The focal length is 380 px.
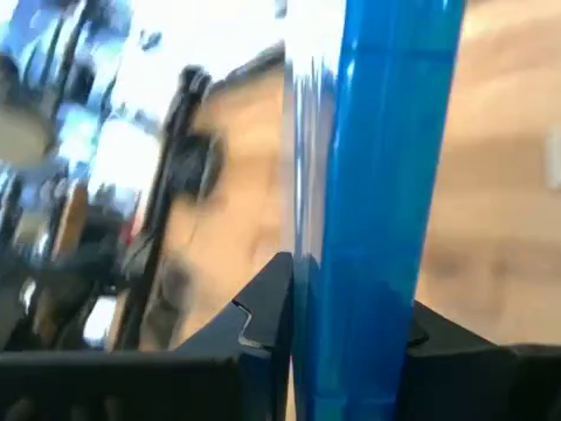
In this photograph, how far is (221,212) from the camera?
58.3cm

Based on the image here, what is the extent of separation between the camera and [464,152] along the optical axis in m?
0.30

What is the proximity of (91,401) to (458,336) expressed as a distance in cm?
5.4

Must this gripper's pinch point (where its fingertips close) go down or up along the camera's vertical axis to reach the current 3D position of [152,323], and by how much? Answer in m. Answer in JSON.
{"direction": "down", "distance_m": 0.183}

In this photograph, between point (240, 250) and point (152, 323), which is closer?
point (240, 250)

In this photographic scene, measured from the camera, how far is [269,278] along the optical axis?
0.287ft

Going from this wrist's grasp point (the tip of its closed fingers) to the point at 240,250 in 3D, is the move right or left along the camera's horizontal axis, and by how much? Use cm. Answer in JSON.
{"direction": "left", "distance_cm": 6.6}

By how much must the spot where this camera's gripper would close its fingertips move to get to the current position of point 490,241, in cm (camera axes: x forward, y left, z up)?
(15.9, -13.8, -0.3)

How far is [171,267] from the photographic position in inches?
26.69

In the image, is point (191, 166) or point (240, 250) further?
point (191, 166)

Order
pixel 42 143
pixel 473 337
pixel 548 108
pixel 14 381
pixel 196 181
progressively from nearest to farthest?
1. pixel 14 381
2. pixel 473 337
3. pixel 548 108
4. pixel 42 143
5. pixel 196 181

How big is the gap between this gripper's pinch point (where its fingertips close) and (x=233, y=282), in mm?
421

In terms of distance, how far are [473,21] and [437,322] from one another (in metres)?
0.34

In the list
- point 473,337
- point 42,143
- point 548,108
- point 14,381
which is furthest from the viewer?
point 42,143

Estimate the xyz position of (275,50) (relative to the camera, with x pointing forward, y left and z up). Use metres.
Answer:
(0.558, 0.008, 0.233)

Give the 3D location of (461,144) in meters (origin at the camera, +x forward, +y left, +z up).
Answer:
(0.304, -0.144, 0.053)

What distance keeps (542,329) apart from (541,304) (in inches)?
0.58

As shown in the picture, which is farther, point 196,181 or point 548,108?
point 196,181

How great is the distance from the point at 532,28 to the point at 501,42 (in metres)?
0.02

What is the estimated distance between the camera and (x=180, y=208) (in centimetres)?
70.5

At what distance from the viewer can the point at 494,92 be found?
0.29 m

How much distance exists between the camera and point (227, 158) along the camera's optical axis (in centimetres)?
60.9

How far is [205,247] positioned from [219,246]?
4.2 cm

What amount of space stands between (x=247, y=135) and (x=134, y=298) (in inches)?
14.51

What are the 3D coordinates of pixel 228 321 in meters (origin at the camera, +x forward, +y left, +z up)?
(0.068, 0.009, -0.020)

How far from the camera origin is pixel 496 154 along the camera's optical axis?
0.916ft

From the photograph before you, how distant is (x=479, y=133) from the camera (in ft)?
0.96
